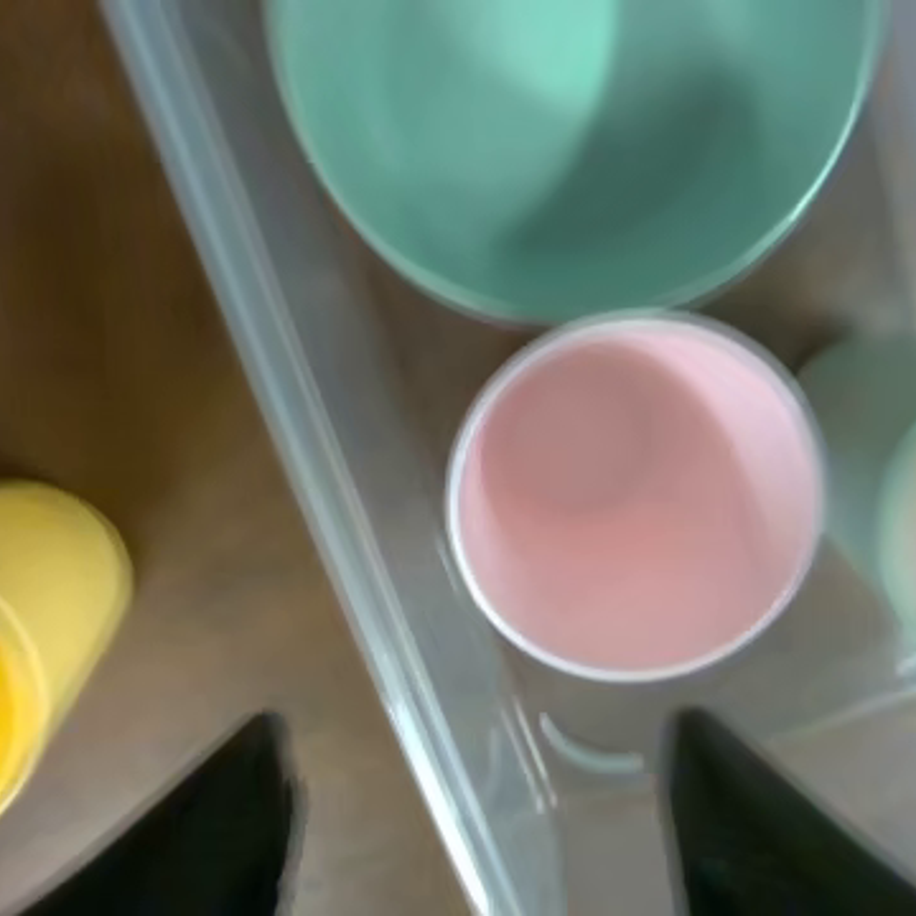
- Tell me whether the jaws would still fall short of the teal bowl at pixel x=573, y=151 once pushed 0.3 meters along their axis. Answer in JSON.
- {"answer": false}
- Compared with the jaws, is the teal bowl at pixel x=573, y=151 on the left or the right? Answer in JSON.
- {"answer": "right"}
